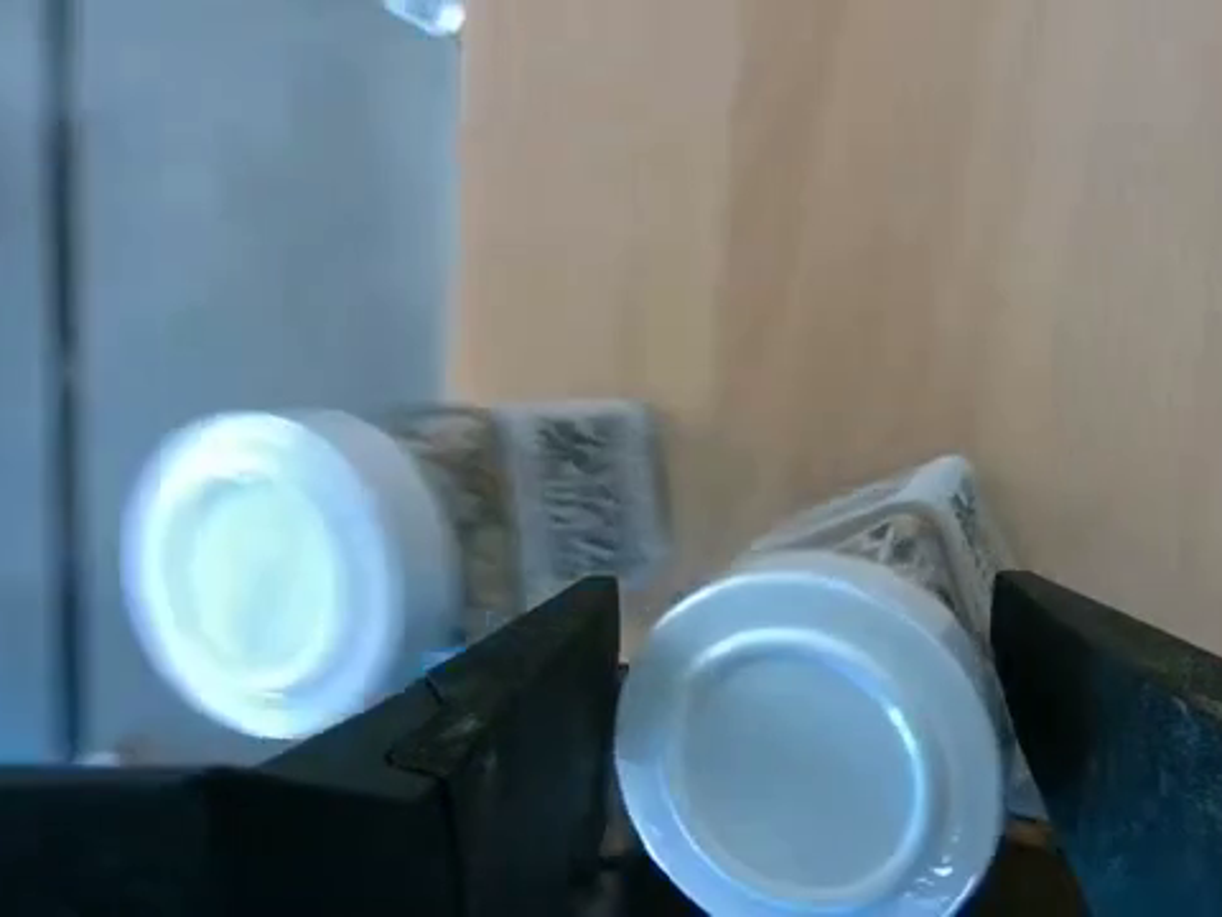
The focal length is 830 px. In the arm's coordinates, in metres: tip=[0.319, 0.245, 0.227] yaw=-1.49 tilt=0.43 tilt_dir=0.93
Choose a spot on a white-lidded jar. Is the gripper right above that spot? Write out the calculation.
White-lidded jar: at (793, 739)
Where the gripper would land: (812, 609)
Gap right in the image ~ 0.004 m
Gap up in the image ~ -0.008 m
Image right, in the arm's axes = (cos(yaw), sin(yaw)) = (cos(-1.49), sin(-1.49)) = (0.081, -0.997)
Image up, in the arm's axes = (-sin(yaw), cos(yaw)) = (0.997, 0.081)
Move = gap right * image right + gap up * image up = 0.004 * (0.081, -0.997) + (-0.008) * (0.997, 0.081) = (-0.008, -0.005) m
New position = tip + move = (0.319, 0.245) + (-0.008, -0.005) = (0.311, 0.240) m
Length of the move = sqrt((-0.008)**2 + (-0.005)**2) = 0.009 m
Lined up (within 0.02 m)? 0.009 < 0.02, so yes
